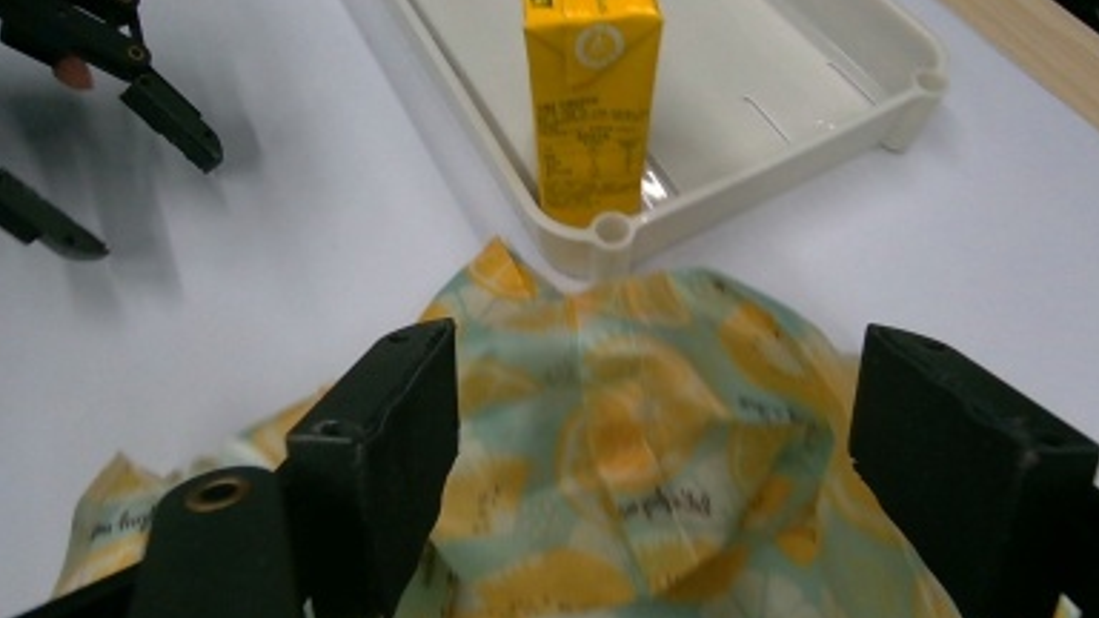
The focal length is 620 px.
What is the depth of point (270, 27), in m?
0.333
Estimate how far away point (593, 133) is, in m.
0.225
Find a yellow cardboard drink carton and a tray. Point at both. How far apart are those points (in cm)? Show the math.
Yellow cardboard drink carton: at (593, 18), depth ~ 18.5 cm
Tray: at (799, 64), depth ~ 32.6 cm
Difference across the image ~ 11.6 cm
Depth difference = 32.6 - 18.5 = 14.1 cm
Straight-line distance = sqrt(difference across the image**2 + depth difference**2) = sqrt(11.6**2 + 14.1**2) = 18.3 cm
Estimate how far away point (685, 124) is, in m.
0.304
